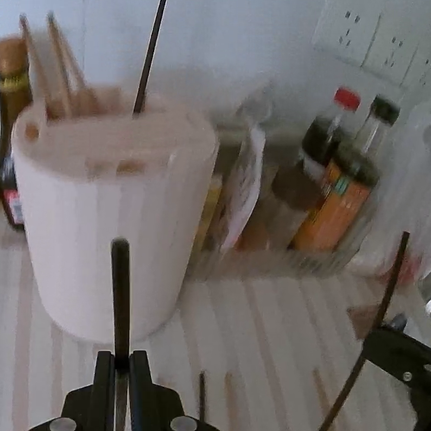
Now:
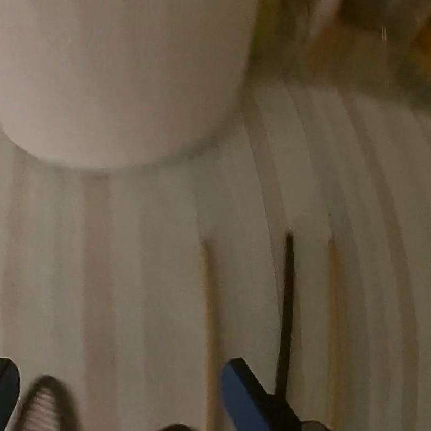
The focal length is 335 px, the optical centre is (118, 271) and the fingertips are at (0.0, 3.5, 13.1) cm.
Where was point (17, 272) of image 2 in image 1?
[58, 394]
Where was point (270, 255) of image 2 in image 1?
[191, 386]
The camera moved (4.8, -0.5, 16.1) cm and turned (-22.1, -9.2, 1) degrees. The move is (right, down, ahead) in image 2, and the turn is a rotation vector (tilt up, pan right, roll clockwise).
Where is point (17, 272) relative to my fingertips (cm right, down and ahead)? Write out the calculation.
In image 1: (58, 394)
Lens distortion: small
With the camera's turn undone = (58, 394) rotated by (22.1, 9.2, -1) degrees = (116, 259)
Parallax in x = 116 - 17 = 99 px
Pixels from centre = 116 - 118 = -2 px
Depth = (focal length * move right - pixels from centre * move ahead) / parallax = (335 * 4.8 - (-2) * 16.1) / 99 = (1608 - (-32.2)) / 99 = 1640.2 / 99 = 16.6 cm
Right of the camera ~ -5.2 cm
Down from the camera ~ 0.0 cm
Offset = (right, down, depth) - fingertips = (-5.2, 0.0, 16.6) - (0.0, 3.5, 13.1) = (-5.2, -3.5, 3.5) cm
Between the fingers? no
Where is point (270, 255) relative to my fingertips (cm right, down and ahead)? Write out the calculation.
In image 1: (191, 386)
Lens distortion: too large to triangulate
Depth ~ 16.1 cm
Right of the camera ~ 7.9 cm
Down from the camera ~ -0.8 cm
Offset = (right, down, depth) - fingertips = (7.9, -0.8, 16.1) - (0.0, 3.5, 13.1) = (7.9, -4.3, 3.0) cm
Between the fingers? no
